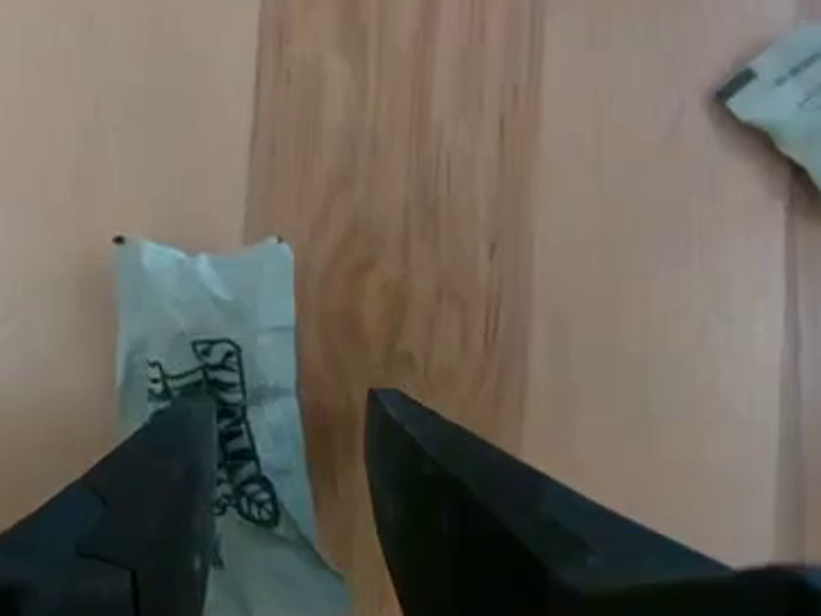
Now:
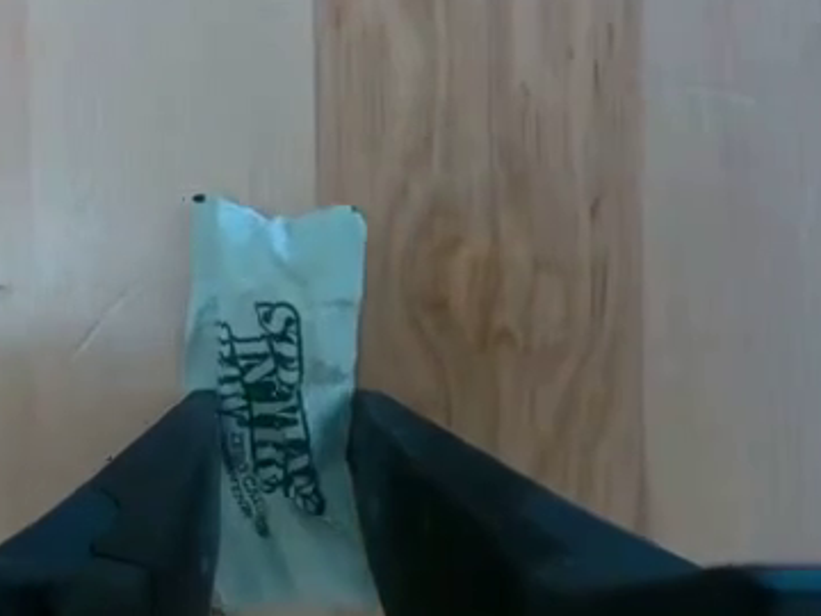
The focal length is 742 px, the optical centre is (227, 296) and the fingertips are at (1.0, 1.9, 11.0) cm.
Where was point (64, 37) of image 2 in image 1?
[7, 33]
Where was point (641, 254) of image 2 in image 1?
[528, 291]
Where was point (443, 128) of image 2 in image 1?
[367, 155]
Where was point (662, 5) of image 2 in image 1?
[559, 76]
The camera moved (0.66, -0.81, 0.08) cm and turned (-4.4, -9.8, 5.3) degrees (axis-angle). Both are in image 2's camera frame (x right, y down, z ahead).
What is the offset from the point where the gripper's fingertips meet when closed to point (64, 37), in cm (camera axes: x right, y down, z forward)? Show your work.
Same point in image 1: (7, 33)
Lens distortion: small
Without the rotation = (7, 33) rotated by (4.4, 9.8, -5.3) degrees = (110, -6)
Shift in x = 110 - 64 = 46 px
Pixels from centre = 110 - 227 = -117 px
Depth = (focal length * move right - pixels from centre * move ahead) / shift = (742 * 0.66 - (-117) * 0.08) / 46 = (489.72 - (-9.36)) / 46 = 499.08 / 46 = 10.8 cm
Right of the camera = (x - centre x) * depth / focal length = (64 - 227) * 10.8 / 742 = -2.4 cm
Down from the camera = (y - centre y) * depth / focal length = (37 - 296) * 10.8 / 742 = -3.8 cm
From the fingertips = (right, down, depth) - fingertips = (-2.4, -3.8, 10.8) - (1.0, 1.9, 11.0) = (-3.4, -5.7, -0.2) cm
Would closing now pinch that exact spot? no
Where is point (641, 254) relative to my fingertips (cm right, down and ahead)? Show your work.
Same point in image 1: (528, 291)
Lens distortion: small
Without the rotation = (528, 291) rotated by (4.4, 9.8, -5.3) degrees = (686, 194)
Shift in y = 194 - 254 = -60 px
Pixels from centre = 194 - 296 = -102 px
Depth = (focal length * move down - pixels from centre * move ahead) / shift = (742 * (-0.81) - (-102) * 0.08) / (-60) = (-601.02 - (-8.16)) / (-60) = -592.86 / (-60) = 9.9 cm
Right of the camera = (x - centre x) * depth / focal length = (641 - 227) * 9.9 / 742 = 5.5 cm
Down from the camera = (y - centre y) * depth / focal length = (254 - 296) * 9.9 / 742 = -0.6 cm
From the fingertips = (right, down, depth) - fingertips = (5.5, -0.6, 9.9) - (1.0, 1.9, 11.0) = (4.5, -2.5, -1.1) cm
Would closing now pinch that exact spot? no
